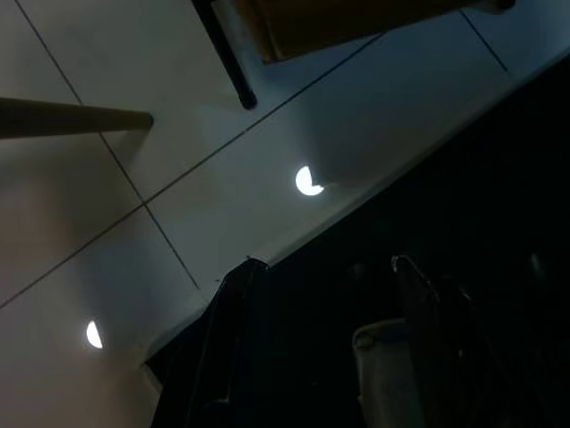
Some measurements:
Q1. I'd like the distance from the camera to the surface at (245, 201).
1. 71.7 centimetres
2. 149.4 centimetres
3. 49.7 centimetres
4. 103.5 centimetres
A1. 1. 71.7 centimetres

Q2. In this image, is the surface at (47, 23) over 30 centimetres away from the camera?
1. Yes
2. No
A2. 1. Yes

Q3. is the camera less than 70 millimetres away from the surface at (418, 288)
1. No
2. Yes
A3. 1. No

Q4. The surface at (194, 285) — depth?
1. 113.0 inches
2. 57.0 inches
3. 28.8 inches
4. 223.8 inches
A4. 3. 28.8 inches

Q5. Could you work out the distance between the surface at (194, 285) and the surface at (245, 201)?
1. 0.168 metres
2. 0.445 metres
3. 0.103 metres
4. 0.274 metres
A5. 1. 0.168 metres

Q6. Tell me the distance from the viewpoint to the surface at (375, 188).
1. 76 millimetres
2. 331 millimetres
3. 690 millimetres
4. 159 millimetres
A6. 3. 690 millimetres

